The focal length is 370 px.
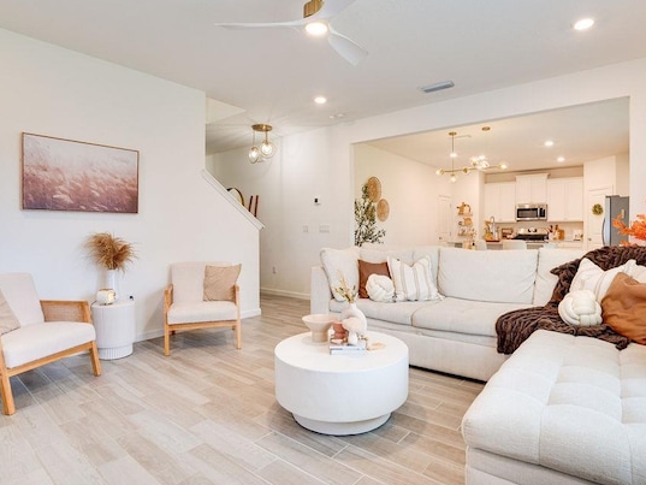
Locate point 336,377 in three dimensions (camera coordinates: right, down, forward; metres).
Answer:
(0.07, 0.71, 1.97)

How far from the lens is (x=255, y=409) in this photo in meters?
2.42

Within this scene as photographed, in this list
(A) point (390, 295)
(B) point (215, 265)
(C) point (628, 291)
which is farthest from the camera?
(B) point (215, 265)

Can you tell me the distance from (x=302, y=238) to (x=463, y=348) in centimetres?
391

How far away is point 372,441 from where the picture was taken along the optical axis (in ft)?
6.65

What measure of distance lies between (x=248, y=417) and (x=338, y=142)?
4400mm

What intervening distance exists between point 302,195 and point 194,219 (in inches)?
88.2

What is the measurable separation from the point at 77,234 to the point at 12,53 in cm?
160

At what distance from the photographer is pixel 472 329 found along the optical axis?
275 centimetres

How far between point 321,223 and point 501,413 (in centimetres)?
487

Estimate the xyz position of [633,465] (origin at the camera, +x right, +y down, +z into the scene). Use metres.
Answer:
(0.90, 0.65, 1.05)

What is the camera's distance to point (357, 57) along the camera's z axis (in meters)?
2.68

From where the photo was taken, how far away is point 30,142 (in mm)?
3331

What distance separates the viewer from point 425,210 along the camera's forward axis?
29.0ft

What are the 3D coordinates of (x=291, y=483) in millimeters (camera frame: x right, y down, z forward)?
(-139, 1087, 1700)

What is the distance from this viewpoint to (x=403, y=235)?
801cm

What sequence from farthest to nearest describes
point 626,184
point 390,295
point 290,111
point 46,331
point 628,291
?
point 626,184 → point 290,111 → point 390,295 → point 46,331 → point 628,291

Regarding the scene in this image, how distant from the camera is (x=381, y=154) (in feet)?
24.0

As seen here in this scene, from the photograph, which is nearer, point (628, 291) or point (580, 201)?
point (628, 291)

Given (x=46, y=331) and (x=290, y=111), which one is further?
(x=290, y=111)

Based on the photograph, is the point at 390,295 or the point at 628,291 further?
the point at 390,295

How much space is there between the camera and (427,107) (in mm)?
4827

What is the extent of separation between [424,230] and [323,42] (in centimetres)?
625
